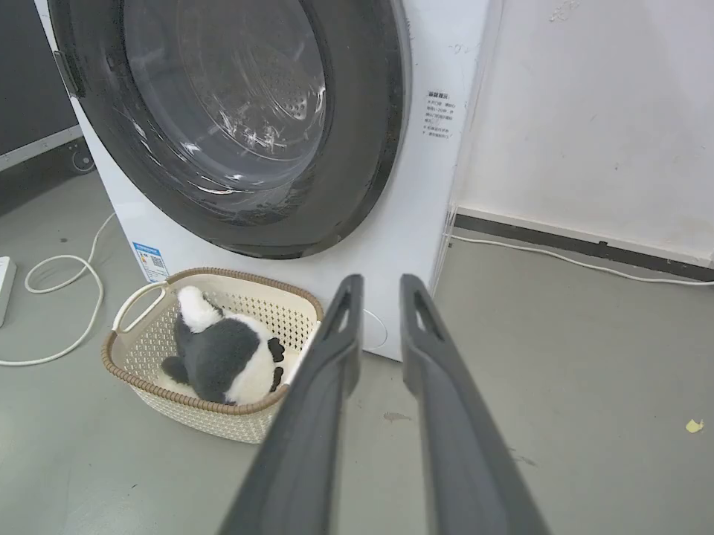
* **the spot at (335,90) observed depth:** 385 mm
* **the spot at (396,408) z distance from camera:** 639 mm
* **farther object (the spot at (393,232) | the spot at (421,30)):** the spot at (393,232)
